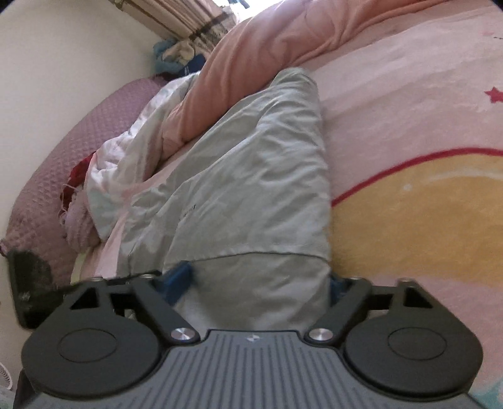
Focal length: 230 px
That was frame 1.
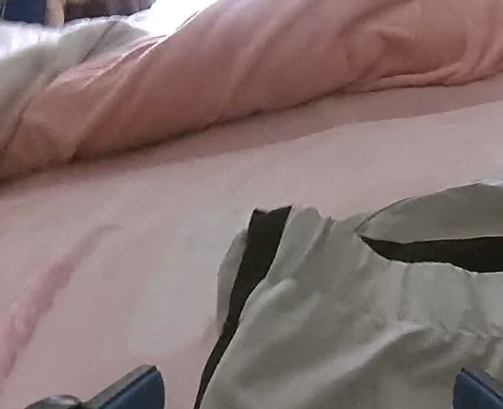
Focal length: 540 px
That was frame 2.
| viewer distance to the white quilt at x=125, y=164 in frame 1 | 26 inches. |
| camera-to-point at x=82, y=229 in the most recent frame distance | 19 inches. |
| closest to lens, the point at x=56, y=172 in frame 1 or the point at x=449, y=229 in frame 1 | The point at x=449, y=229 in frame 1. |
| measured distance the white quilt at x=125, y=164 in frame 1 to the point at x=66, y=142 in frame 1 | 35 inches. |
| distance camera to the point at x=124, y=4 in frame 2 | 80 inches. |
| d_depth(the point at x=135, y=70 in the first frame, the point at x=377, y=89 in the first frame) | 63 inches. |
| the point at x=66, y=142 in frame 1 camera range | 42 inches. |
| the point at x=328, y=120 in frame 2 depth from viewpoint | 24 inches. |
